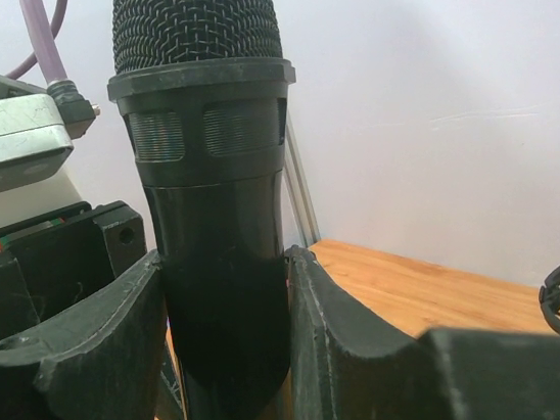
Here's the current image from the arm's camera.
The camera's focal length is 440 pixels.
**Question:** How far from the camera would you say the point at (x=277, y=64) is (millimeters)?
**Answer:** Looks like 100mm.

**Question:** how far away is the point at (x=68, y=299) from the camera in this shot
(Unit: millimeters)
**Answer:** About 190mm from the camera.

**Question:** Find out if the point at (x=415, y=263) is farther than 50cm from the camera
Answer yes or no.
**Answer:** Yes.

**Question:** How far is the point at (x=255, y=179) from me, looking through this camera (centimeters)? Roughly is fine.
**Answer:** 11cm from the camera.

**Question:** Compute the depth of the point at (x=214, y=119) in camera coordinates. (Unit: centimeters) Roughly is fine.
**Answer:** It's about 10cm away.

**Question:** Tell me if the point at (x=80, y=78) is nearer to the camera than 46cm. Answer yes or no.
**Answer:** No.

